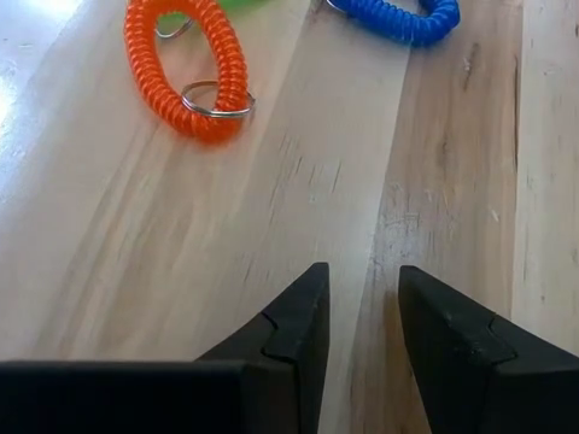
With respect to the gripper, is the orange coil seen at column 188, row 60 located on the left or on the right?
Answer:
left
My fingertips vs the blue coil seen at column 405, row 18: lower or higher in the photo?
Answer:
lower
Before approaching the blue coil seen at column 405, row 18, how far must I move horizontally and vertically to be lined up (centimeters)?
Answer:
right: 2 centimeters / up: 8 centimeters
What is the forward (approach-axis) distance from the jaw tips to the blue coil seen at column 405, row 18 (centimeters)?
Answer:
7 centimeters
